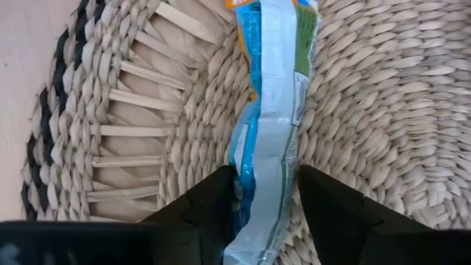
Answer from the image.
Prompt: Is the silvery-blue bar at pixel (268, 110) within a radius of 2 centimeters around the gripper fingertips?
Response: No.

